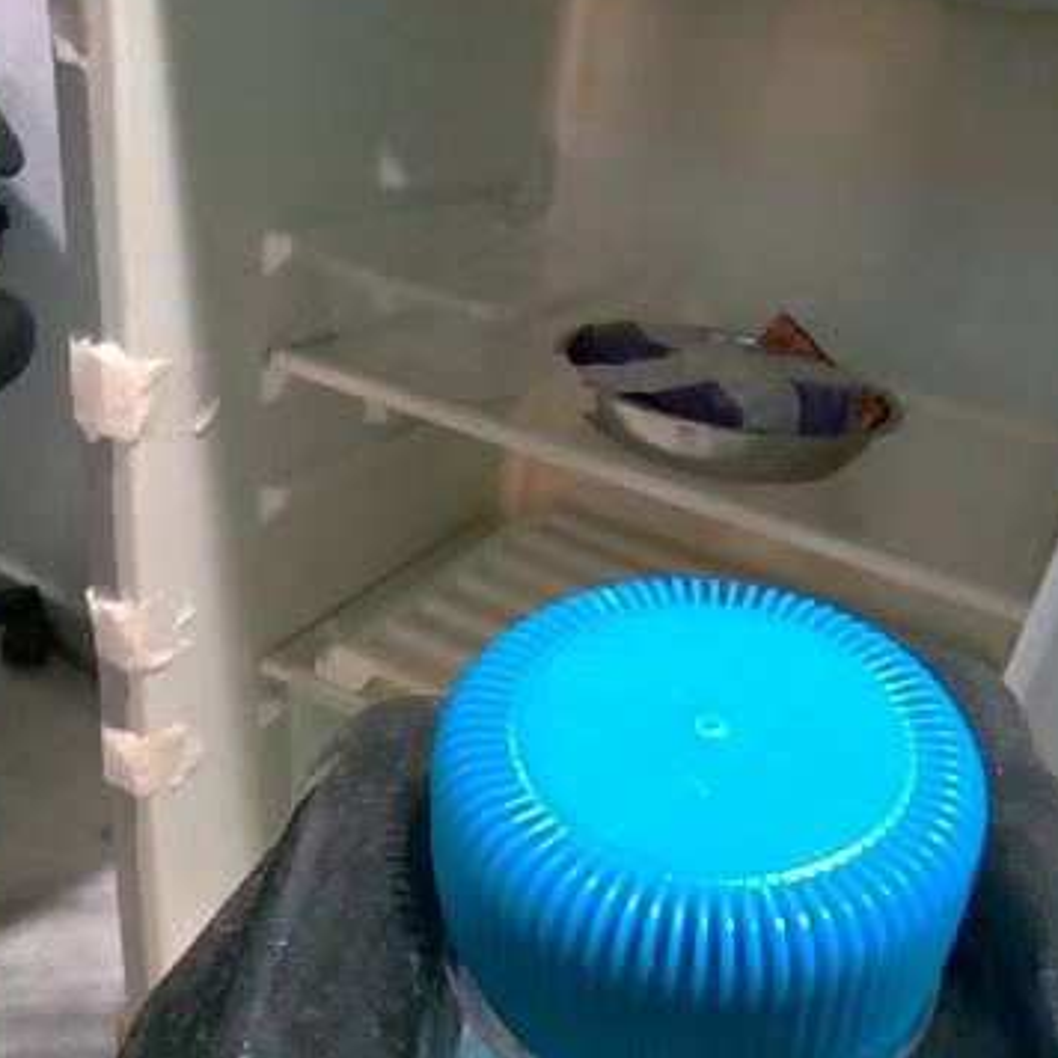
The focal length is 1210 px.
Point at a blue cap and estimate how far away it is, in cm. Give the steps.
Location: (711, 797)
Opposite edges: (435, 852), (979, 852)
Apparent span = 979 − 435 = 544 px
Real span ≈ 3.0 cm
Depth = focal length × real span ÷ apparent span = 1210 × 3.0 ÷ 544 = 6.7 cm
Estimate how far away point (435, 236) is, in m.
0.666
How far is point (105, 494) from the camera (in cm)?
55.5
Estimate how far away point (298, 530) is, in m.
0.668
